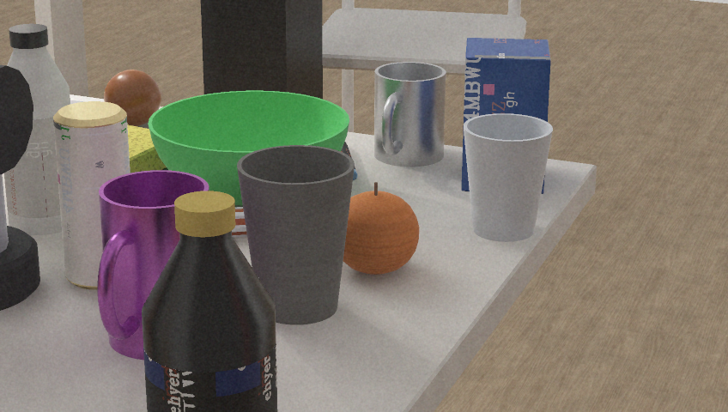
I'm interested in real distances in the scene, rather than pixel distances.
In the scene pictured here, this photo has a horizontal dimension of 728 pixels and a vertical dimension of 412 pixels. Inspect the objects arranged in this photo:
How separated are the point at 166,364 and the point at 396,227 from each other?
383 millimetres

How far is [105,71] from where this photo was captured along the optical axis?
4443 millimetres

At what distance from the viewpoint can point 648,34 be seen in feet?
16.078

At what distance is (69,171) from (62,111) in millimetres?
45

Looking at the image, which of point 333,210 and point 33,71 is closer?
point 333,210

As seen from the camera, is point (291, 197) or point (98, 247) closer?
point (291, 197)

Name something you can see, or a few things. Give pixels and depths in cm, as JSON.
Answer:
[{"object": "bowl", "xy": [240, 131], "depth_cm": 132.8}, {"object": "bottle", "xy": [209, 319], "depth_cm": 70.3}]

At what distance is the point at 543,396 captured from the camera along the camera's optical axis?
2.523m

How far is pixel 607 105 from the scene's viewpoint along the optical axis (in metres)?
4.141

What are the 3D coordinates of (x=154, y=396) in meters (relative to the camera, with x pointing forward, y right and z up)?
(0.728, -0.106, -0.097)

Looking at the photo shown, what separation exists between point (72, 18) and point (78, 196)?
1.486 meters

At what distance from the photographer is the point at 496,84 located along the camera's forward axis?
4.049 ft

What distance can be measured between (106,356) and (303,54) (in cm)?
169.7

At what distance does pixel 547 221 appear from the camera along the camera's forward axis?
3.962ft

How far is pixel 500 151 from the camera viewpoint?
1.127 m

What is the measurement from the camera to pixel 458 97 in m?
4.206

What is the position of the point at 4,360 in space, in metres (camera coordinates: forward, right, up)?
(0.968, -0.243, -0.104)

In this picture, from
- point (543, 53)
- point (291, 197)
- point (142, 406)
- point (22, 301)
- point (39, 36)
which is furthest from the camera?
point (543, 53)
